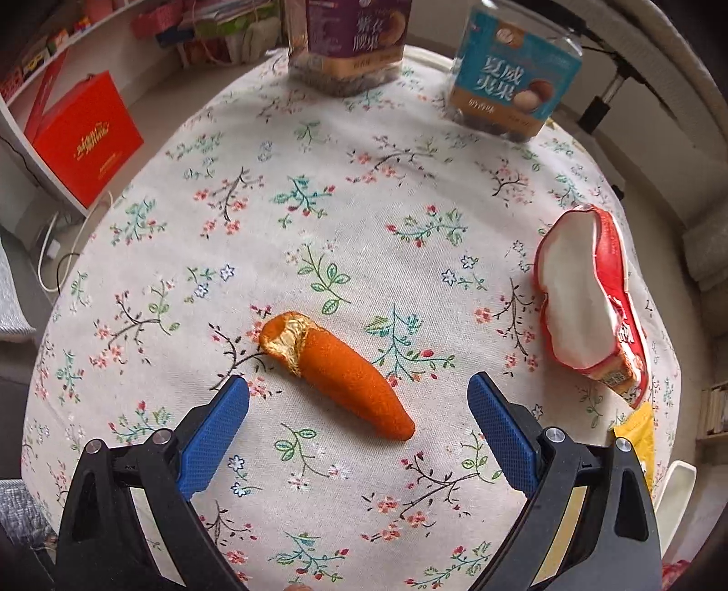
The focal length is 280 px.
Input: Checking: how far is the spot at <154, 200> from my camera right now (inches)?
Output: 6.3 inches
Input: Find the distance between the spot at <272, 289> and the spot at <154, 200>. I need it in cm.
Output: 12.9 centimeters
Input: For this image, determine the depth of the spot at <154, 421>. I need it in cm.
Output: 11.6 centimeters
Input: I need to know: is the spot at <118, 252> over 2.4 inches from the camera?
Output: yes
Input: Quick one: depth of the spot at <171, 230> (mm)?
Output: 154 millimeters
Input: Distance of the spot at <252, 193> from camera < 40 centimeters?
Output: yes
